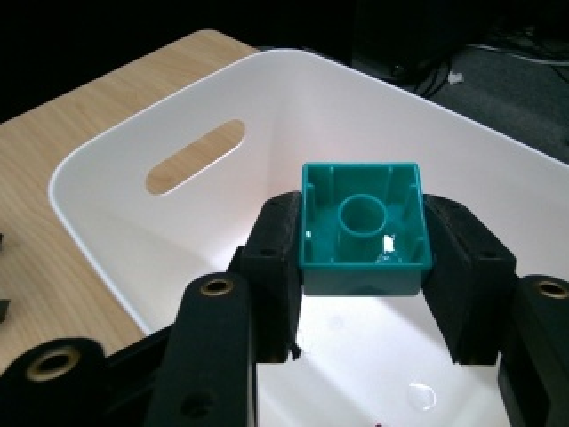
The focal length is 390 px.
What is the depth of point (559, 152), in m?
1.379
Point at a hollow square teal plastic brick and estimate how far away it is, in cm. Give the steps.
Position in the image: (342, 228)
Edges: (365, 164), (365, 294)
Apparent size = 294 - 164 = 130 px
Physical size ≈ 3.6 cm
Distance from the camera = focal length * physical size / apparent size = 390 * 3.6 / 130 = 10.8 cm
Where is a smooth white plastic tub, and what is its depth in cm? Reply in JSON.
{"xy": [374, 376], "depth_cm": 26.8}
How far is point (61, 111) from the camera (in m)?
0.486
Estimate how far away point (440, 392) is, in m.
0.259
